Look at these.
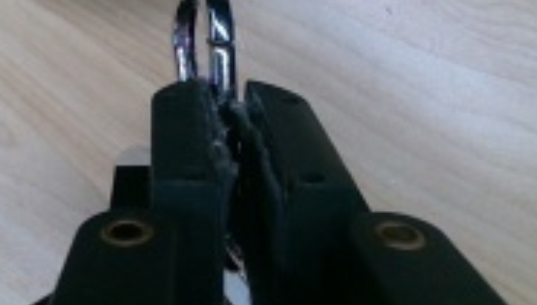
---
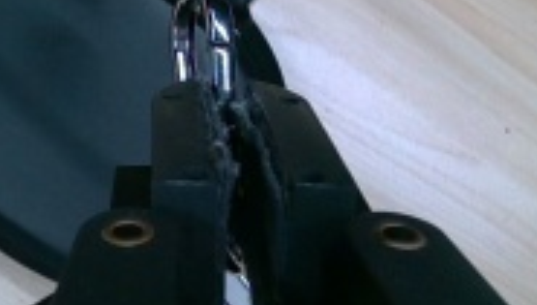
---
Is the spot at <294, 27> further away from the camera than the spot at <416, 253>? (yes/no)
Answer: yes
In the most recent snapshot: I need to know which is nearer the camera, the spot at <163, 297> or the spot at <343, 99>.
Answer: the spot at <163, 297>
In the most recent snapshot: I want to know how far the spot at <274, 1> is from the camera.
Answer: 33cm
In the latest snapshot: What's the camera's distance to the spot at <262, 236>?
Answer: 9cm
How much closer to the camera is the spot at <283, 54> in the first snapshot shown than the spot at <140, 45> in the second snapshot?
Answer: 7cm
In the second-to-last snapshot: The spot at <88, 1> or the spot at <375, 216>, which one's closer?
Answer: the spot at <375, 216>
